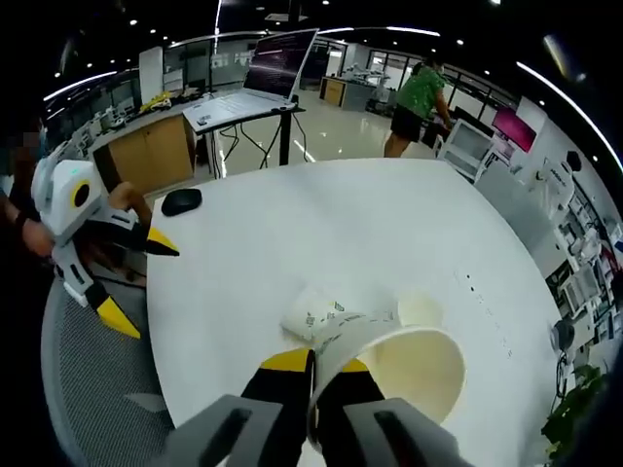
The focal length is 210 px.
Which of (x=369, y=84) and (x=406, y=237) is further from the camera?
(x=369, y=84)

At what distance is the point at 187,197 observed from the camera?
14.37 inches

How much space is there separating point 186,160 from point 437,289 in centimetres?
184.8

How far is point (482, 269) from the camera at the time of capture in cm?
38.7

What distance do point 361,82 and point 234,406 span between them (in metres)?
4.873

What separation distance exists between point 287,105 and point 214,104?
0.836 ft

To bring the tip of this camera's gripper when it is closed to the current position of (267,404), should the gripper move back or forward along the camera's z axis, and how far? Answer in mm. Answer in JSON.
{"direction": "back", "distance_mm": 74}

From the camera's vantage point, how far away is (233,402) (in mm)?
51

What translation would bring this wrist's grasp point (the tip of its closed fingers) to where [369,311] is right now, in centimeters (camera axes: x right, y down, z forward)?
(7.5, 4.3, 16.8)

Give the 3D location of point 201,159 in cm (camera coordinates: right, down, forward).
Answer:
(-111.4, -88.5, 166.0)

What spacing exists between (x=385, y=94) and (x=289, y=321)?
4865mm

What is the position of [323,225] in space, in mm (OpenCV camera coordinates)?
(20, -44, 394)

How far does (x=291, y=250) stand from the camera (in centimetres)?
34.7

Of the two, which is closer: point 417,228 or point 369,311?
point 369,311

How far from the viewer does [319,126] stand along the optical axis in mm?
2619

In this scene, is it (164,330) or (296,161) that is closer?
(164,330)

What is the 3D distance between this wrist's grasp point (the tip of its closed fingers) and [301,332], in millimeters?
106

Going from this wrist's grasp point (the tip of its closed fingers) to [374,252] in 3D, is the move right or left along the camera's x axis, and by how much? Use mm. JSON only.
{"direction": "right", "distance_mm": 102}

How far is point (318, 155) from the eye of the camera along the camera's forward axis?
2010 mm

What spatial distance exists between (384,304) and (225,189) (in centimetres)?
41.1

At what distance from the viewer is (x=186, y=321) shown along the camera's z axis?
0.794 ft

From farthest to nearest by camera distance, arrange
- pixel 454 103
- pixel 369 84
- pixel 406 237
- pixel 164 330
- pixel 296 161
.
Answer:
pixel 369 84, pixel 454 103, pixel 296 161, pixel 406 237, pixel 164 330

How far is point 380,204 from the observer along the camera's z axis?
18.20 inches

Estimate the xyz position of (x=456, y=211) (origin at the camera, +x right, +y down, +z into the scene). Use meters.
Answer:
(0.446, -0.114, 0.517)

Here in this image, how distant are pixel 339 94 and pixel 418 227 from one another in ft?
13.723

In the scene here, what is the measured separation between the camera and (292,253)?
0.343 metres

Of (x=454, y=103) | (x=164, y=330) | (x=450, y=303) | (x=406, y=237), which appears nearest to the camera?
(x=164, y=330)
